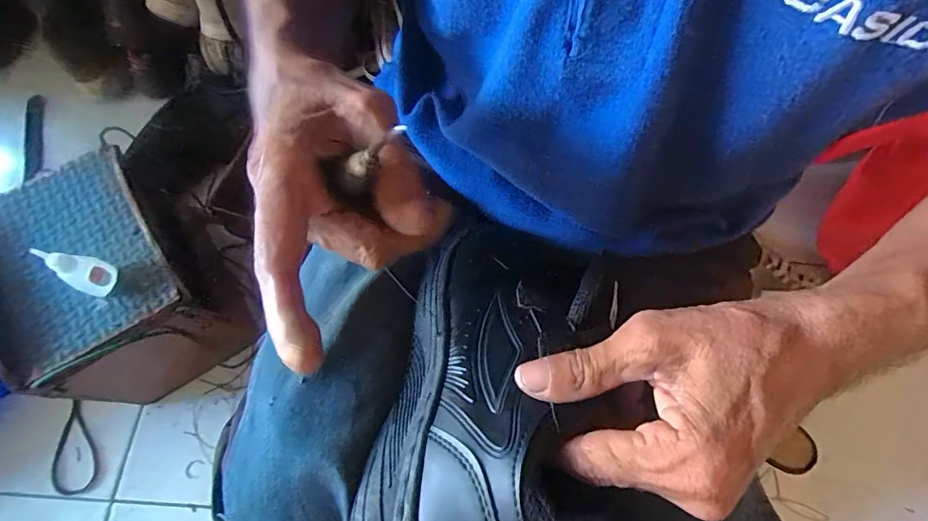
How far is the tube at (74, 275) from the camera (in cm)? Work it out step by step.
Endpoints: (28, 251), (116, 284)
True size ≈ 8.9 cm
Apparent size = √((116 − 28)² + (284 − 251)²) = 94 px
Focal length ≈ 450 px
Distance from the camera = focal length × true size / apparent size = 450 × 8.9 / 94 = 42.6 cm
